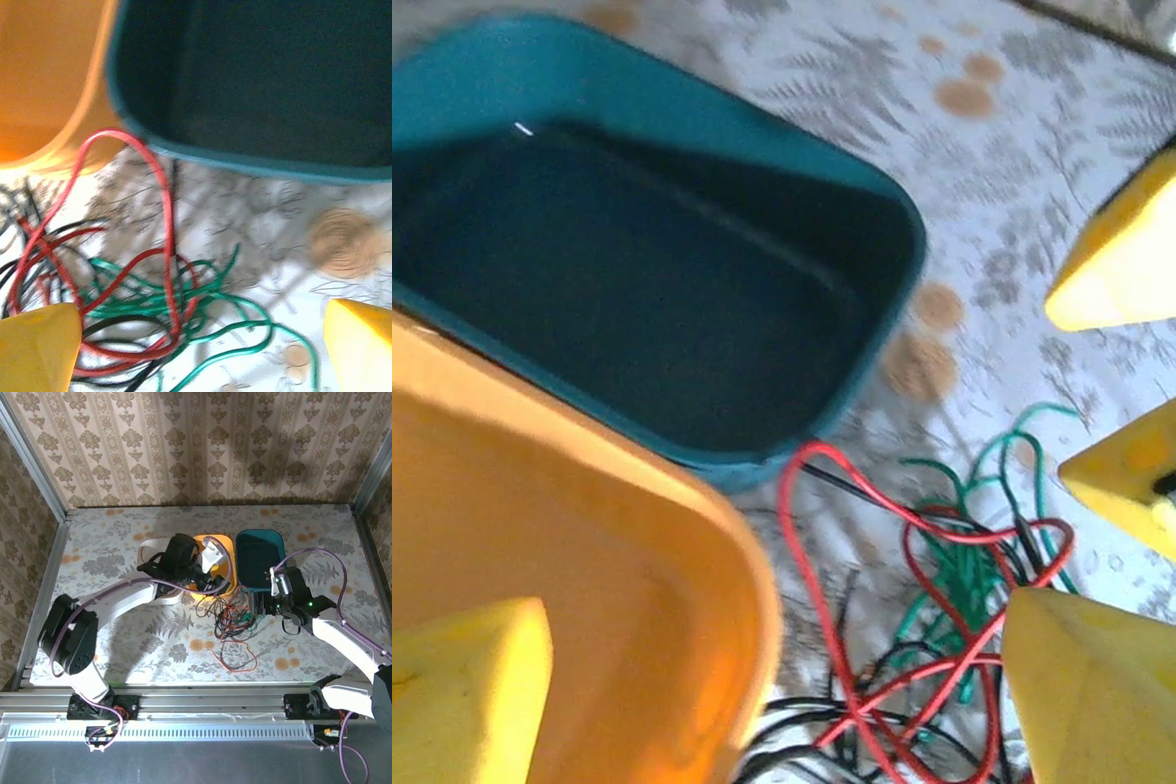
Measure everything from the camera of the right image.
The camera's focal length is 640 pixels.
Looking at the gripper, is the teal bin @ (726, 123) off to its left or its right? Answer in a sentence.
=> The lateral correction needed for the teal bin @ (726, 123) is to the left.
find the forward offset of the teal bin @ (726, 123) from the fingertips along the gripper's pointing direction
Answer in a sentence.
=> Ignoring sideways offset, the teal bin @ (726, 123) is ahead of the fingertips along the gripper's axis by 249 millimetres.
